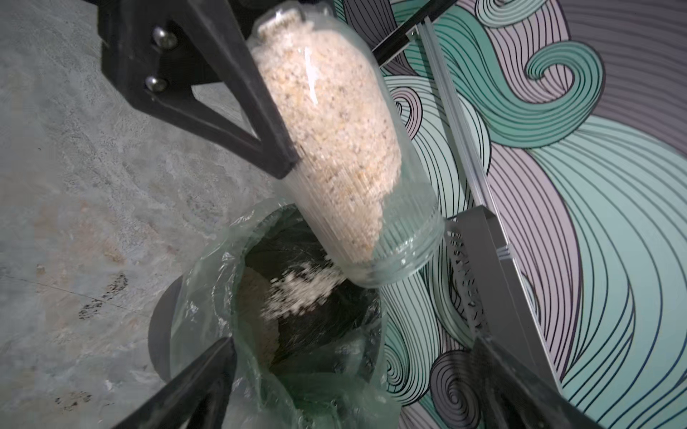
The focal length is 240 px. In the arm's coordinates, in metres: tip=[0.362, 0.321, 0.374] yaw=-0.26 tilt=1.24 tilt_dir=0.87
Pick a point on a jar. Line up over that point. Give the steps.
Jar: at (356, 183)
Spot straight below the gripper: (113, 365)
Error right in the picture ~ -0.007 m (measured parallel to the ground, though from here the point appears right of the landing spot)
Error up in the picture ~ 0.070 m
Picture right, in the arm's axes = (cos(yaw), sin(yaw)) = (cos(-0.26), sin(-0.26)) = (0.966, -0.257)
Picture up, in the arm's axes = (-sin(yaw), cos(yaw)) = (0.257, 0.966)
Move = error right * picture right + error up * picture up = -0.007 * (0.966, -0.257) + 0.070 * (0.257, 0.966) = (0.011, 0.069) m
Target = tip + move = (0.362, 0.321) + (0.011, 0.069) = (0.373, 0.390) m
Distance to move = sqrt(0.011**2 + 0.069**2) = 0.070 m
Lined up already (within 0.02 m)? 0.070 >= 0.02, so no
